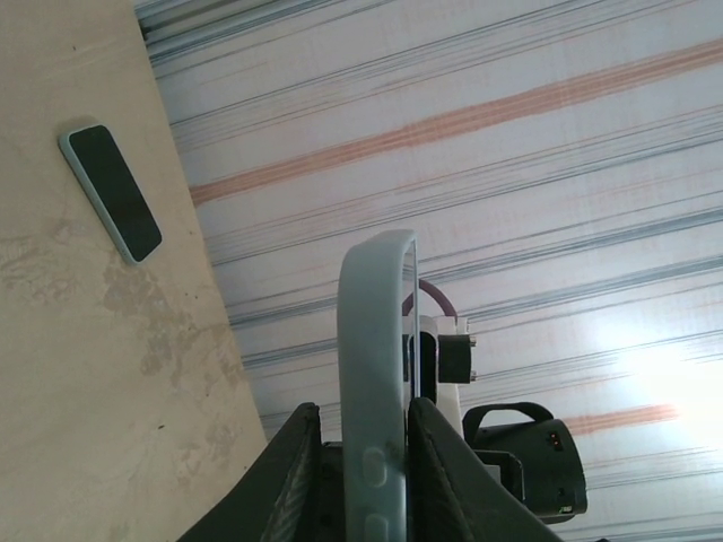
Measure the phone near (92, 151) for me, longest side. I need it in meters. No need to be exact. Number only.
0.15

